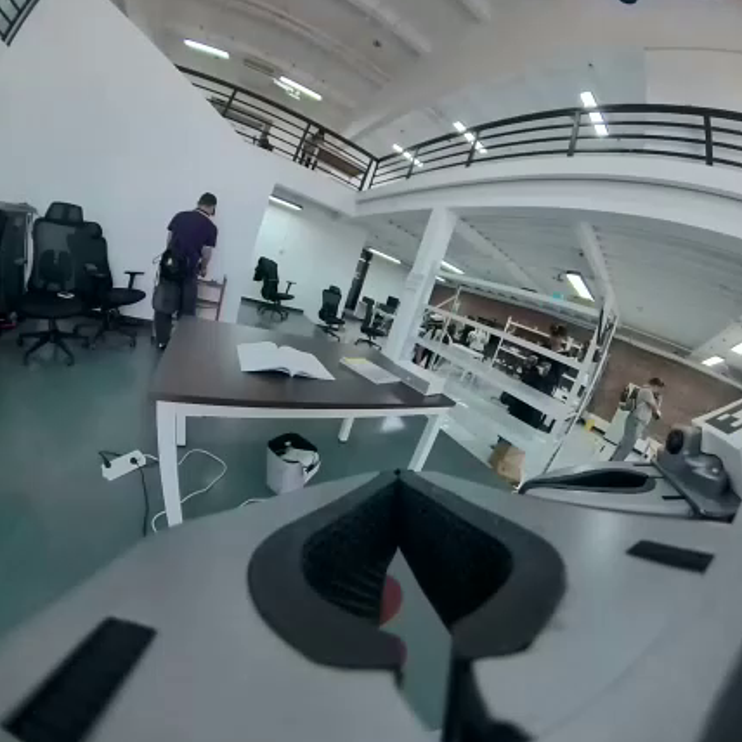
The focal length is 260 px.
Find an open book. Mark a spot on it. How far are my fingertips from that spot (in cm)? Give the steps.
Where the fingertips would meet: pixel (407, 467), depth ≈ 11.0 cm
Open book: pixel (285, 363), depth ≈ 98.5 cm
Forward = object depth - fingertip depth = 98.5 - 11.0 = 87.5 cm
Right of the fingertips ≈ -41.7 cm
Down from the fingertips ≈ 0.7 cm
Total distance = √(forward² + right² + down²) = √(87.5² + (-41.7)² + 0.7²) = 96.9 cm
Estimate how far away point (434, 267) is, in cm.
322.6
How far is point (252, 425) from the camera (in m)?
1.751
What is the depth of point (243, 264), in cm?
289.6
